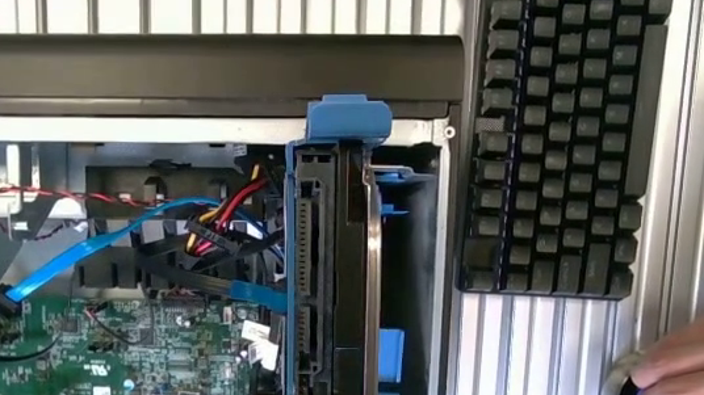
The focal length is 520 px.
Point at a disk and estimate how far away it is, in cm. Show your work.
Location: (330, 282)
Edge pixels: (286, 330), (379, 332)
Size in pixels = √((379 − 286)² + (332 − 330)²) = 93 px
Physical size ≈ 2.1 cm
Distance = focal length × physical size / size in pixels = 520 × 2.1 / 93 = 11.7 cm
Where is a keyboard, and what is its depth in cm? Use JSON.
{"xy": [560, 112], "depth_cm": 34.8}
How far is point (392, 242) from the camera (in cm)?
28.3
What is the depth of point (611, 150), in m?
0.35
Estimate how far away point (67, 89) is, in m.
0.22
